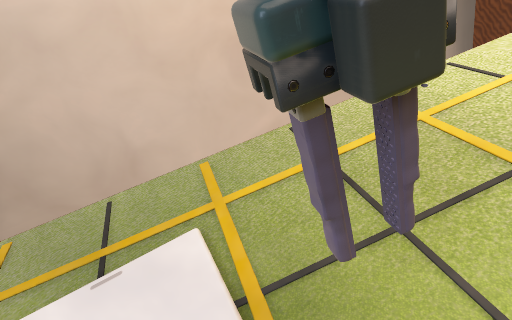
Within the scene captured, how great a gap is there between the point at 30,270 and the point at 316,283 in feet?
1.249

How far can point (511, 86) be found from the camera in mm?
498

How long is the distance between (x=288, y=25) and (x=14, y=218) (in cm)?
210.4

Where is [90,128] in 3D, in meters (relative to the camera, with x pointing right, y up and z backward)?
(-0.823, 0.157, -1.671)

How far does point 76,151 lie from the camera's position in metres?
1.700

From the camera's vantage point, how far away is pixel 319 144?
0.505 ft

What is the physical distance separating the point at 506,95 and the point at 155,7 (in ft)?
4.772

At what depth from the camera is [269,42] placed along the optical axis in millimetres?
116

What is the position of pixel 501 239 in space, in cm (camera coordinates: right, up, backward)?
(21.8, -7.1, -29.8)

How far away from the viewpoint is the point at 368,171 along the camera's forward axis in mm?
425

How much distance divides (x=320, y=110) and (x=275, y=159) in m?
0.364

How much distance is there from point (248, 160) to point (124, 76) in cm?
131.5

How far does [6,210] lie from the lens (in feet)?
5.652

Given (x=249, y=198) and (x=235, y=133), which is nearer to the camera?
(x=249, y=198)

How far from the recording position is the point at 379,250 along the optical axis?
1.061 ft

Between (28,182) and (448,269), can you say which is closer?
(448,269)

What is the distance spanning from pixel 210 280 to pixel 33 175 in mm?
1725

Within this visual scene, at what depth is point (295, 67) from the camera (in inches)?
4.85

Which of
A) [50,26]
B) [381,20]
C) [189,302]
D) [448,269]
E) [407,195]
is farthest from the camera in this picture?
[50,26]

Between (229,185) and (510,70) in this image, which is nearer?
(229,185)

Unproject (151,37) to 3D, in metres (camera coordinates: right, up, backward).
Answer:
(-0.490, 0.574, -1.575)

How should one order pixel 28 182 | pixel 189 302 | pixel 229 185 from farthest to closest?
pixel 28 182, pixel 229 185, pixel 189 302

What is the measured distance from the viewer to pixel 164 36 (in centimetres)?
159.0
